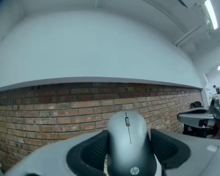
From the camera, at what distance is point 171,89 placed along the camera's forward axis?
84.8cm

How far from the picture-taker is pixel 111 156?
0.209ft

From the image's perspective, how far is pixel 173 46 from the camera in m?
1.26

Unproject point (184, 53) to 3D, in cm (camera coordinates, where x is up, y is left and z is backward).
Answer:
(142.3, -259.2, -155.9)

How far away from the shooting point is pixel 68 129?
18.61 inches

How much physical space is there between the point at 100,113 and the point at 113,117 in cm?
49.8

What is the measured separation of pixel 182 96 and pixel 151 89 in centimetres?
87.0

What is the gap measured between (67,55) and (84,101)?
0.39m

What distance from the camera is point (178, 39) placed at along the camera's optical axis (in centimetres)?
126.1

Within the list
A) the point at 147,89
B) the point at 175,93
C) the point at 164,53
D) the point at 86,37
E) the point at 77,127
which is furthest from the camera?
the point at 164,53

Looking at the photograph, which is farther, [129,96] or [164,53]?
[164,53]

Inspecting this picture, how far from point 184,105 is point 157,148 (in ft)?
5.04

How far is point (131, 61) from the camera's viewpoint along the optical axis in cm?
64.6

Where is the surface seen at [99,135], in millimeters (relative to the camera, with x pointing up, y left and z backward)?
(-56, 16, -75)

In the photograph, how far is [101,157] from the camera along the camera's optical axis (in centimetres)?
6.4

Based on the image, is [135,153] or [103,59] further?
[103,59]

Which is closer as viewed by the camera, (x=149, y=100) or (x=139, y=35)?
(x=149, y=100)

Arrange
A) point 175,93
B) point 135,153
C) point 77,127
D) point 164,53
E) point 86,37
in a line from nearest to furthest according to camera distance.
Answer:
point 135,153
point 77,127
point 86,37
point 175,93
point 164,53

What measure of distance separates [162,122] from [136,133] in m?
0.89

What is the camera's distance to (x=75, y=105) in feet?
1.79

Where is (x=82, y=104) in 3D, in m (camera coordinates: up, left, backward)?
(-0.132, 0.223, -0.560)

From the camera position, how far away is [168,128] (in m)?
0.61

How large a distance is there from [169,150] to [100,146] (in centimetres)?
7.4
